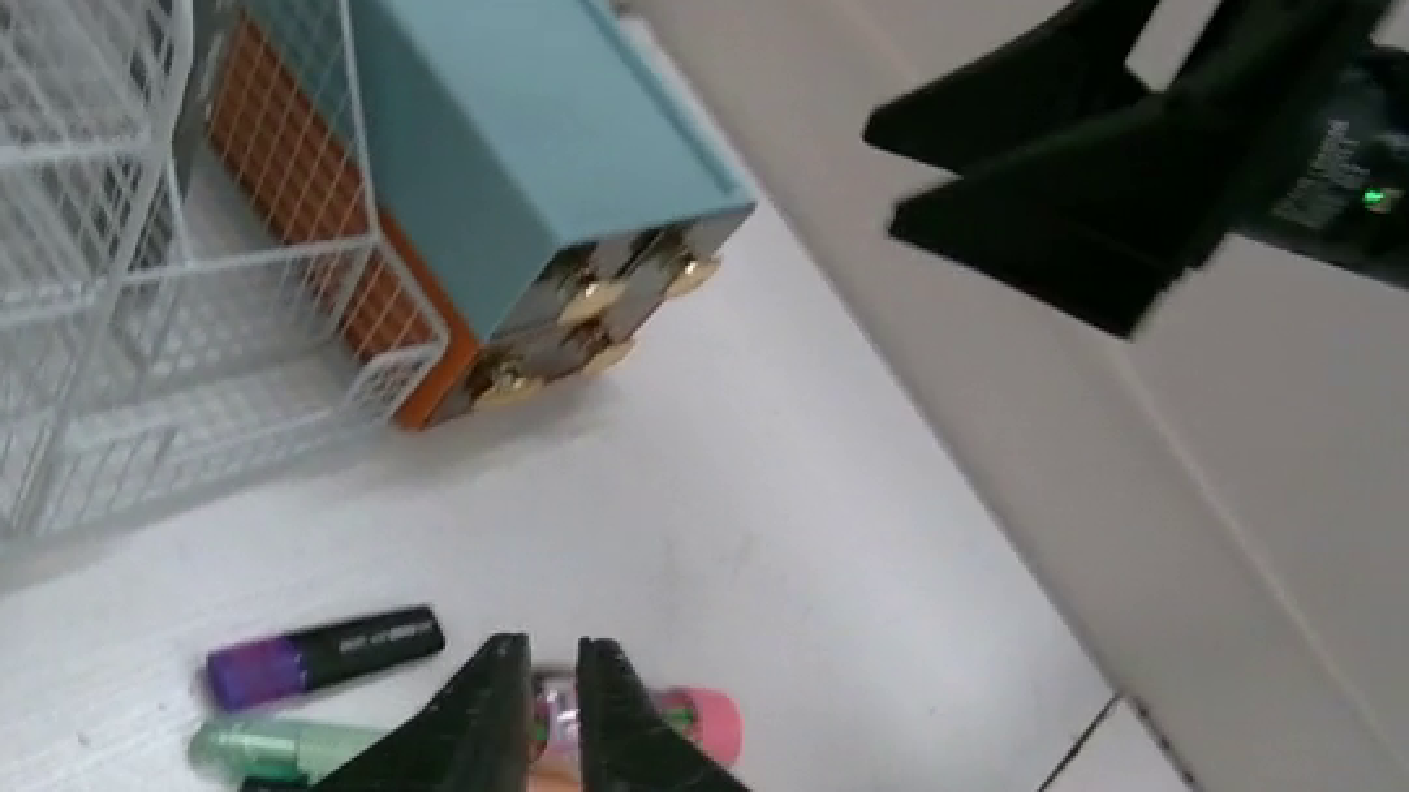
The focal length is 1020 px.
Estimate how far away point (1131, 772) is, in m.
0.743
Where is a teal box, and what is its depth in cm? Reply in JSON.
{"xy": [553, 181], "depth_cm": 43.7}
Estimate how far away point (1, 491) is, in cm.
39.3
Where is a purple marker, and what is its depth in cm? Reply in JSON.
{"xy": [298, 663], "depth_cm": 41.0}
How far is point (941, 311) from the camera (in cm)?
81.6
